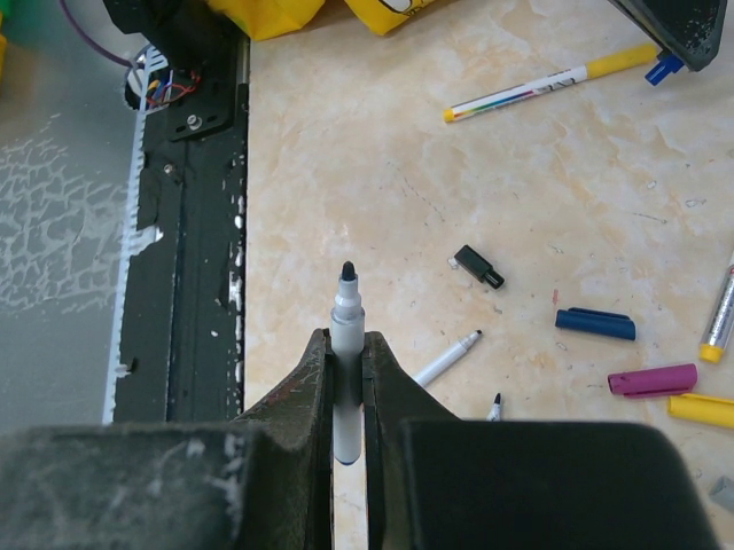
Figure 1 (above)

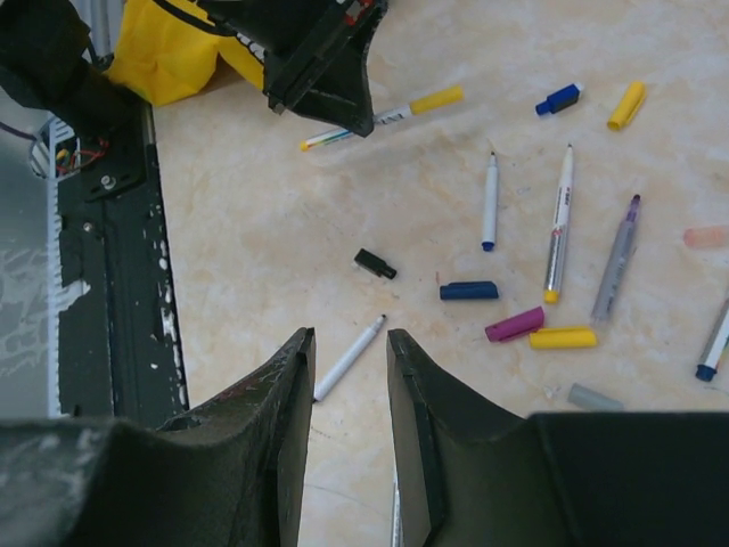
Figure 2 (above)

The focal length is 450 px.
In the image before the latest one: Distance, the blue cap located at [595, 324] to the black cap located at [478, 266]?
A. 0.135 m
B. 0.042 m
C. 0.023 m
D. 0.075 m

D.

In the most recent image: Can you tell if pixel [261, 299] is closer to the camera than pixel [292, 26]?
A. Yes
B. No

B.

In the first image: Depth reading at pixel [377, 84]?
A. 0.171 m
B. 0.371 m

B.

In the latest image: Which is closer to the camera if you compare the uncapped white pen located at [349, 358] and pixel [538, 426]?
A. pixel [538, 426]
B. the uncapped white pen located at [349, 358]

A.

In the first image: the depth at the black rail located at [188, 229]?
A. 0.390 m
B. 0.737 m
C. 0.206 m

A.

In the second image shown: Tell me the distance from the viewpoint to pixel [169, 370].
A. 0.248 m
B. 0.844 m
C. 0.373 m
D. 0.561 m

C.

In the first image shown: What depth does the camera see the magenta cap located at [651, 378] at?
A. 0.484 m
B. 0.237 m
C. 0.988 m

B.

